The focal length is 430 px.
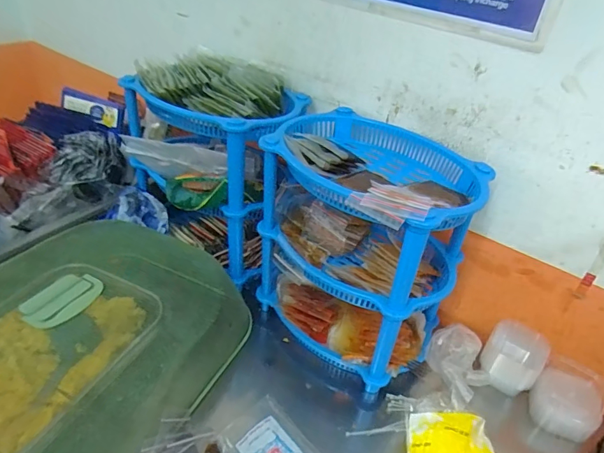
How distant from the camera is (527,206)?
0.58 m

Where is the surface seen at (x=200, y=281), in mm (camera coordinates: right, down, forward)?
(-131, 71, 566)

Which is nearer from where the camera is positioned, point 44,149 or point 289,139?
point 289,139

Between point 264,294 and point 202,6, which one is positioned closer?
point 264,294

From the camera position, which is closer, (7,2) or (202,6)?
(202,6)

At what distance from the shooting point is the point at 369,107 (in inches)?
26.04

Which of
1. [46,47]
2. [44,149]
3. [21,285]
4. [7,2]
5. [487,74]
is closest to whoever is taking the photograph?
[487,74]

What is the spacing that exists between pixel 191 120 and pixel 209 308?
28.6cm

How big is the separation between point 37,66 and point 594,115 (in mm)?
1447

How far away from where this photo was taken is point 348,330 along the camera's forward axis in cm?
71.4

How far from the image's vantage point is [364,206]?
18.19 inches

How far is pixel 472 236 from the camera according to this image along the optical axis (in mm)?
640

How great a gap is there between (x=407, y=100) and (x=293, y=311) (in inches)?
14.48

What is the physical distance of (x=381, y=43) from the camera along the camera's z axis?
0.61 metres

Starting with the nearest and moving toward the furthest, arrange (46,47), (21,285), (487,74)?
(487,74) < (21,285) < (46,47)

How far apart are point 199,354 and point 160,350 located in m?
0.08

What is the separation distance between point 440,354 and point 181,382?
364 millimetres

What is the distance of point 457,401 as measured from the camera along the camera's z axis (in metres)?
0.57

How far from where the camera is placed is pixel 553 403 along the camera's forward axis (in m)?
0.60

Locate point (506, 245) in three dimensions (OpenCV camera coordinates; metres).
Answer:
(0.294, 0.027, 0.614)

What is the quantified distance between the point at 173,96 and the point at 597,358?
0.73m

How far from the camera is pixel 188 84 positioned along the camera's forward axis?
0.68 meters

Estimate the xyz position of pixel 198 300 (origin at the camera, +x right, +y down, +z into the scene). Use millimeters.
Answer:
(-131, 94, 556)
